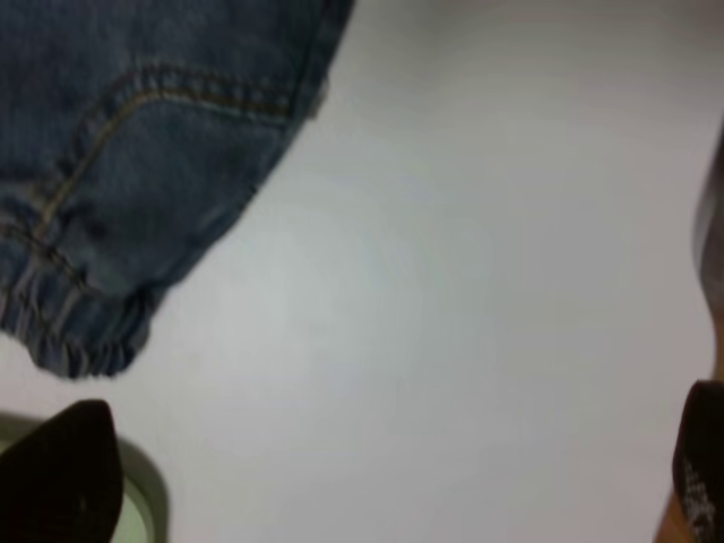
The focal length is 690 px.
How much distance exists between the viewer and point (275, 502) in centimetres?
27.9

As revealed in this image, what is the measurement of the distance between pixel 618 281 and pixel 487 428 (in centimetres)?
7.1

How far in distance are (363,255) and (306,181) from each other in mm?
33

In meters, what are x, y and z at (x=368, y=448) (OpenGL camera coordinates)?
(0.003, -0.070, -0.264)

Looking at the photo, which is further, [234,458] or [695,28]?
[234,458]

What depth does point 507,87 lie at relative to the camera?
0.220 m

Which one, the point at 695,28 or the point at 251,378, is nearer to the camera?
the point at 695,28

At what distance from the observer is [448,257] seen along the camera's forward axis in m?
0.239

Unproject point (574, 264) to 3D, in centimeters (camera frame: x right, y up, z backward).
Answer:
(7.2, 0.0, -23.0)

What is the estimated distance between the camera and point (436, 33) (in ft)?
0.718

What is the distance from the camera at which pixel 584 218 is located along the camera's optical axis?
227mm

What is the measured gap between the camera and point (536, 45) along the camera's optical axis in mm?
213

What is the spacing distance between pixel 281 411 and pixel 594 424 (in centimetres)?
11.5

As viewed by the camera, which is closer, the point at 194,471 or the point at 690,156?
the point at 690,156

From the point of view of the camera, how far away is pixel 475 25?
21.5 centimetres

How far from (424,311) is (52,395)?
16.1cm

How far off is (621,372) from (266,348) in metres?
0.128

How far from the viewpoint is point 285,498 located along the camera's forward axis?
0.910 ft

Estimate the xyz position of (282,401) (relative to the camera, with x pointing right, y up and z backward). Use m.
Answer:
(-0.030, -0.052, -0.266)

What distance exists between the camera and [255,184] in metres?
0.247

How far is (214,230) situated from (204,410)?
7.3 cm
